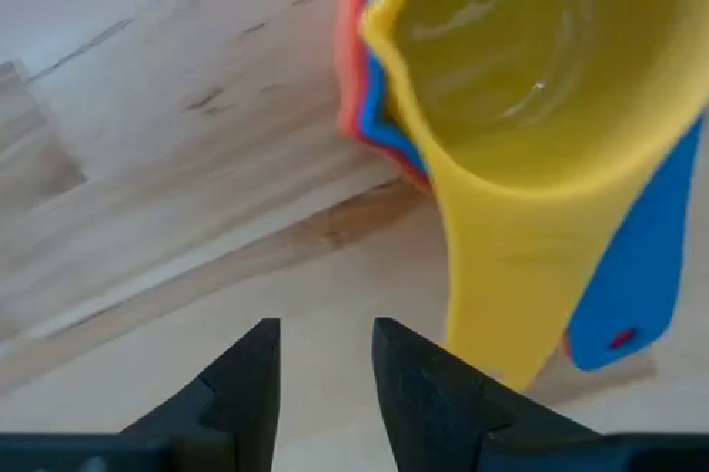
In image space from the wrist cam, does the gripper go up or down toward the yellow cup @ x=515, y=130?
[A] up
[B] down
[A]

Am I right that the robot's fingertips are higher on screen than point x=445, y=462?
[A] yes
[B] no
[A]

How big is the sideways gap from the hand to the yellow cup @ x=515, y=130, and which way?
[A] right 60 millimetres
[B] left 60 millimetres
[A]

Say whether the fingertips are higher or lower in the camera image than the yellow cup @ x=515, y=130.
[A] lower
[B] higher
[A]

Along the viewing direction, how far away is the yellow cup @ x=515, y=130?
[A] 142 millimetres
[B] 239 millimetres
[A]

